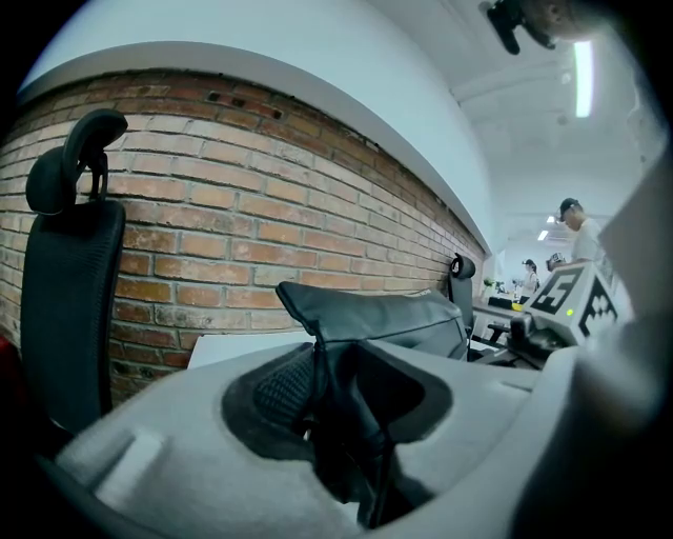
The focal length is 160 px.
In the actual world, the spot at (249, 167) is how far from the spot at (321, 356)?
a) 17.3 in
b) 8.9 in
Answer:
a
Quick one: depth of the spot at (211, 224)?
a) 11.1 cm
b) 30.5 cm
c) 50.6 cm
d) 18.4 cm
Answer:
b
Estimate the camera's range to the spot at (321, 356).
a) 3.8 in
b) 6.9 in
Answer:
a
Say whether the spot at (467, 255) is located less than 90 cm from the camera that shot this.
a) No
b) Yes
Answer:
a
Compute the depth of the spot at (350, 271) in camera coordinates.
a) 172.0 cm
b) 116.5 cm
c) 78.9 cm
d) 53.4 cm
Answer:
d
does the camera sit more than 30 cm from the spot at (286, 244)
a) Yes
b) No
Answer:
a
